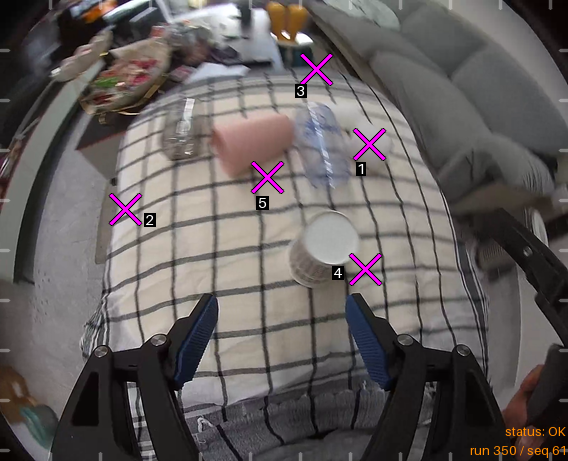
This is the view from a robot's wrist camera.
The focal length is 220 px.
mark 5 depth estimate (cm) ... 31
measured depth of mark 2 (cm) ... 28
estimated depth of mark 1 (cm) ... 28
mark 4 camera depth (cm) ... 28
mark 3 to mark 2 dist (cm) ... 51
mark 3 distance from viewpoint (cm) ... 40
